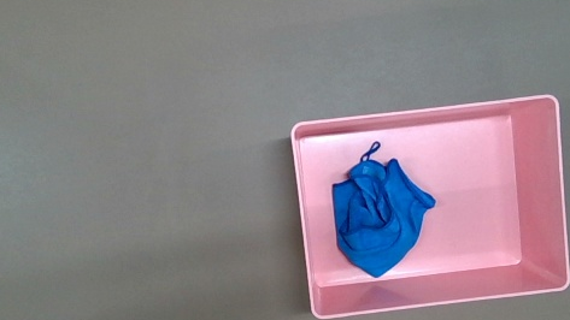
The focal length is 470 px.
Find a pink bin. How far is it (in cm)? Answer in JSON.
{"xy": [486, 158], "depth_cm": 64.7}
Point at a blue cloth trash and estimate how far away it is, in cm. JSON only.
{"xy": [381, 208], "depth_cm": 62.2}
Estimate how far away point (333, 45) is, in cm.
63.2
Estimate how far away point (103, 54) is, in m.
0.633
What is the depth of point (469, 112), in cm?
61.8
